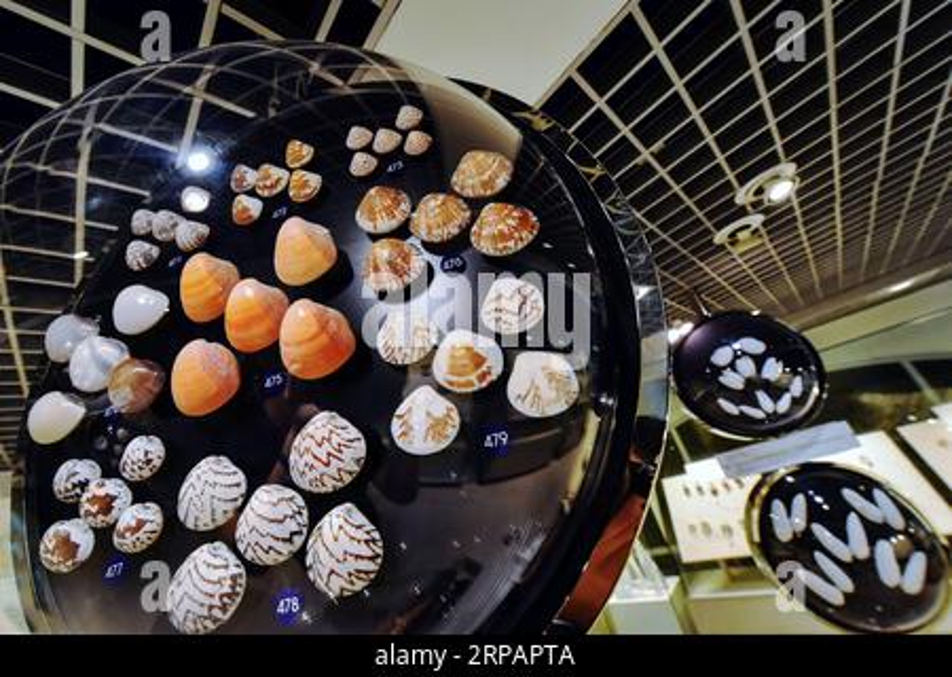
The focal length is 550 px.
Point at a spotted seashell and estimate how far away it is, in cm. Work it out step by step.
Location: (343, 553)
Edges: (335, 597), (352, 504)
Apparent size = √((352 - 335)² + (597 - 504)²) = 95 px
True size ≈ 5.0 cm
Distance from the camera = focal length · true size / apparent size = 550 · 5.0 / 95 = 28.9 cm
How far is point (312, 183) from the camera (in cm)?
44.8
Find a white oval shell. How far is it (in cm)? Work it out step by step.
Location: (271, 525)
Edges: (257, 563), (286, 487)
Apparent size = √((286 - 257)² + (563 - 487)²) = 81 px
True size ≈ 4.6 cm
Distance from the camera = focal length · true size / apparent size = 550 · 4.6 / 81 = 31.2 cm
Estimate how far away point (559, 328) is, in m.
0.326
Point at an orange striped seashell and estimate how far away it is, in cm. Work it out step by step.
Location: (314, 339)
Edges: (303, 299), (324, 375)
Apparent size = √((324 - 303)² + (375 - 299)²) = 79 px
True size ≈ 5.0 cm
Distance from the camera = focal length · true size / apparent size = 550 · 5.0 / 79 = 34.8 cm
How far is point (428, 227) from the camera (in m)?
0.379
